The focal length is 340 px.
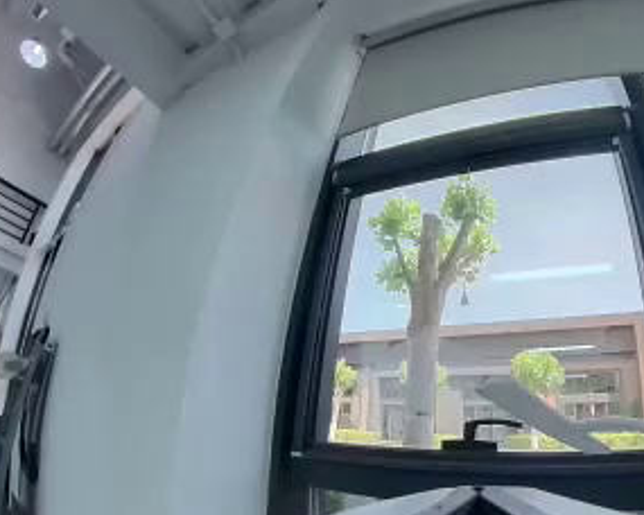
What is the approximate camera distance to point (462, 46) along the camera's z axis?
1.121 metres

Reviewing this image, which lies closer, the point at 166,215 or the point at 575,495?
the point at 575,495

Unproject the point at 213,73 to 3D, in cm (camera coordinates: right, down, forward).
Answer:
(-61.7, -95.7, 187.0)

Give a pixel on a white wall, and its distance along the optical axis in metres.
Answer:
(202,355), 0.791 metres

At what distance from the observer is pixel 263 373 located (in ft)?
2.952

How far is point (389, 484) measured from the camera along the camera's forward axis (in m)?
0.648

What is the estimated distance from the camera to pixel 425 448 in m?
0.688

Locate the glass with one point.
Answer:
(486, 278)

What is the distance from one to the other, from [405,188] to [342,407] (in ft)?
2.249

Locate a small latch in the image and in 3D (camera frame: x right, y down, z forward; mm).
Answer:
(473,428), at (299, 364, 615)

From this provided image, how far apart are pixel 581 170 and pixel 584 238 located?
0.228 meters

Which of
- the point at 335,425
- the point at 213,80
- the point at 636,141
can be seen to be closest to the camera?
the point at 636,141

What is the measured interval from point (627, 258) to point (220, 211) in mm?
1028

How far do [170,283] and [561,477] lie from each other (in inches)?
40.94

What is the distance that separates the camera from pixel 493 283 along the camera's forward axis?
2.530ft

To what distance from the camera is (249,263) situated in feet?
3.078

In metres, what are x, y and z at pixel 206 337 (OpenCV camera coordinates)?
(-0.265, 0.171, 0.808)

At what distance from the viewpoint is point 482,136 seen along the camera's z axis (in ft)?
2.888

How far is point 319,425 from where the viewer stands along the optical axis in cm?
88.5

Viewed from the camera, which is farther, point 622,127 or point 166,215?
point 166,215
